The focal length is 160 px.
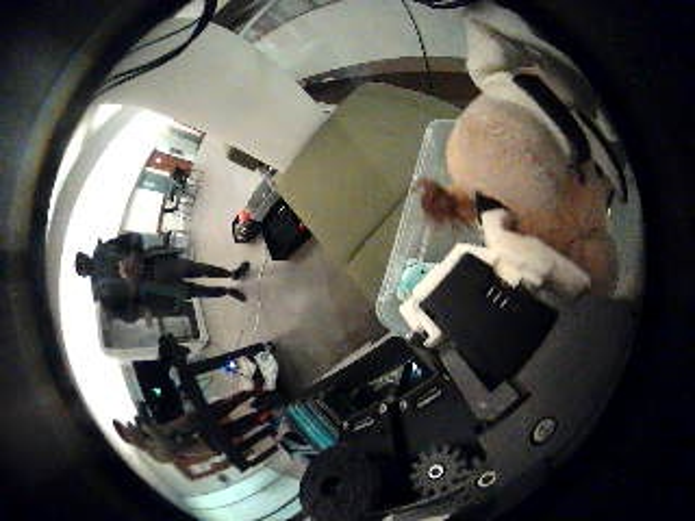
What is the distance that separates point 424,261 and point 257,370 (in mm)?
1392

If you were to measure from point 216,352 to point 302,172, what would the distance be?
3.353m

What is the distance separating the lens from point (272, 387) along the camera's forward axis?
36.25 inches

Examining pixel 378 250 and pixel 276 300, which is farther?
pixel 276 300

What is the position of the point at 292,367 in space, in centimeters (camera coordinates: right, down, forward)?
(-48.7, 101.4, 126.5)

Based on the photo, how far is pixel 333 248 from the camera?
594 millimetres

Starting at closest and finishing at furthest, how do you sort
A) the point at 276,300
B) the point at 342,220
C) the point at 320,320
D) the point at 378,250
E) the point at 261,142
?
1. the point at 378,250
2. the point at 342,220
3. the point at 261,142
4. the point at 320,320
5. the point at 276,300

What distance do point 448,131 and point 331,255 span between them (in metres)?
0.517

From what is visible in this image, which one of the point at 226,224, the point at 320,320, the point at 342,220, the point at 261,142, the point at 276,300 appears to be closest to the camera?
the point at 342,220

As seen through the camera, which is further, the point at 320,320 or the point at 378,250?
the point at 320,320

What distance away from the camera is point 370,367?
59.3 centimetres

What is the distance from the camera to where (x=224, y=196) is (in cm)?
223.8

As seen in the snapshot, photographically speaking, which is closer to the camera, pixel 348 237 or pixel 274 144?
pixel 348 237

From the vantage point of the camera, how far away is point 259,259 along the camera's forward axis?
1.529 meters

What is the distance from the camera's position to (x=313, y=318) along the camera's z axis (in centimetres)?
117.9

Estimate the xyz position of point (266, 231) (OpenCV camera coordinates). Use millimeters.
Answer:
(-698, -224, 1340)

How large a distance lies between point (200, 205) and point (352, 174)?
4.349 metres

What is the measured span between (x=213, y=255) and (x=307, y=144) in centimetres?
246.9

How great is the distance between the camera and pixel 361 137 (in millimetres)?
555

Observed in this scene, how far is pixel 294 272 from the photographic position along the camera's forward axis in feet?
4.227

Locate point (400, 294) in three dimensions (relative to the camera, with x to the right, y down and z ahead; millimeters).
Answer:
(127, 87, 362)

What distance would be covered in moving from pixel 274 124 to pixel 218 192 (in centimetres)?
264.5

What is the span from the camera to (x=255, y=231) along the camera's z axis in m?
1.498
